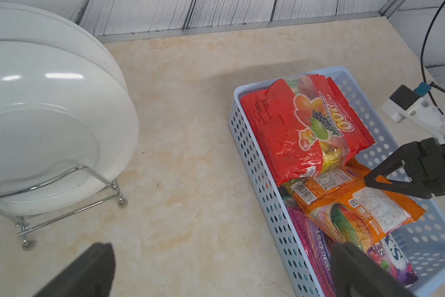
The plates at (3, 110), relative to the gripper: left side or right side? In this image, the plates at (3, 110) sits on the gripper's left.
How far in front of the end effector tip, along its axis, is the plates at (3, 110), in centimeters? Ignoring sideways offset, the plates at (3, 110) is ahead of the fingertips along the approach axis by 10.9 centimeters.
